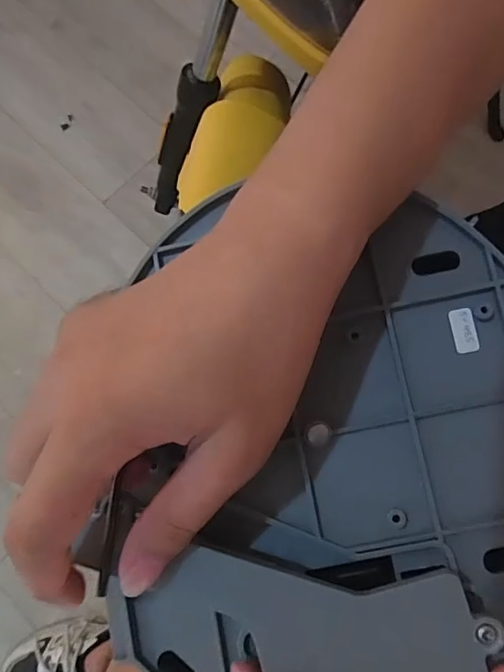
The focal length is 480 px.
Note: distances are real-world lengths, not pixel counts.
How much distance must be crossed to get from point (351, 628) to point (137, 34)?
4.014 feet

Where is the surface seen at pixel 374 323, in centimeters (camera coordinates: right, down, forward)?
(5.7, -0.4, 21.1)

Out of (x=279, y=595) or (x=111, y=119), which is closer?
(x=279, y=595)

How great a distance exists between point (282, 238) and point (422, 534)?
0.13 metres

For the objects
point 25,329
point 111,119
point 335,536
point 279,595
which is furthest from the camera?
point 111,119

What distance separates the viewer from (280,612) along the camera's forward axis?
0.565ft

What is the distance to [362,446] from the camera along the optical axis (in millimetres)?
211

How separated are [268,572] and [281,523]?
2.9 centimetres

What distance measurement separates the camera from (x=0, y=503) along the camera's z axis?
85.9cm

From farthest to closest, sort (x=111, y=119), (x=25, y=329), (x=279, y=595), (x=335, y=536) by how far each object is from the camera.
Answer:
(x=111, y=119)
(x=25, y=329)
(x=335, y=536)
(x=279, y=595)

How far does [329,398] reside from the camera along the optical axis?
0.21 metres

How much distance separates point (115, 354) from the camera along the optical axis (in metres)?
0.15

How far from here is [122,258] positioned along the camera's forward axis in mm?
972

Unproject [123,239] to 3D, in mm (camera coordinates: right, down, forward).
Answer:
(-239, -176, 976)

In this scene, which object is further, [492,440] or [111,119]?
[111,119]

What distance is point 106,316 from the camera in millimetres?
166

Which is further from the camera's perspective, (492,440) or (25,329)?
(25,329)

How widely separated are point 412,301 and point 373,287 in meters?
0.02

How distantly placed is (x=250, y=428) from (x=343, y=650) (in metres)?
0.09

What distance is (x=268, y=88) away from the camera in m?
0.58

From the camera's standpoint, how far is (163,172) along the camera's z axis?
0.69 m

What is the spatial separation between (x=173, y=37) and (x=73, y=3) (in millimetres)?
234

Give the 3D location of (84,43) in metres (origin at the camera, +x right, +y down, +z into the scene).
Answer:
(-0.346, -0.614, 1.117)
